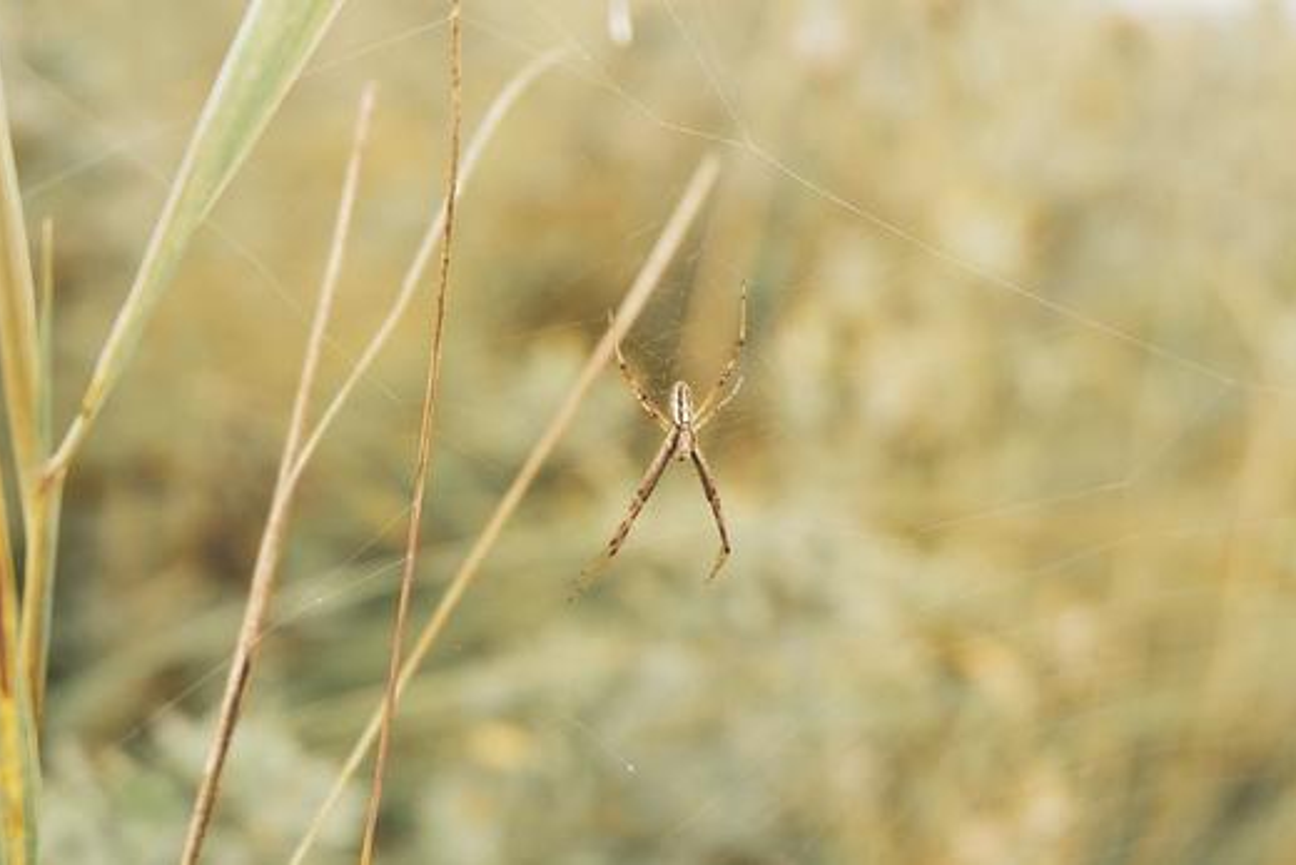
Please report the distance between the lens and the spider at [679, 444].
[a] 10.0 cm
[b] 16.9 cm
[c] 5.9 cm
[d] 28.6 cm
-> d
